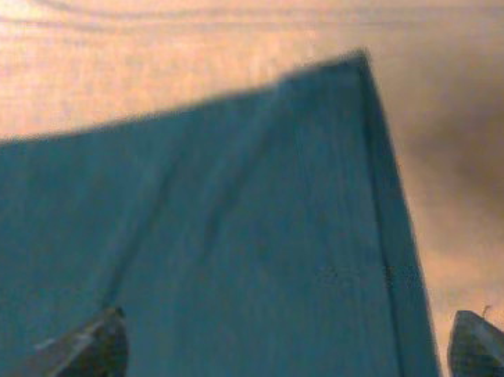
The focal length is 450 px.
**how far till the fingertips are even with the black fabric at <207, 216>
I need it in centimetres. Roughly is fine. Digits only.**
16

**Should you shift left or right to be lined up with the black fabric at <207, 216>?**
left

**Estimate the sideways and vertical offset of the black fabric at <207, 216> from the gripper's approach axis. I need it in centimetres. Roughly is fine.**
left by 5, down by 6

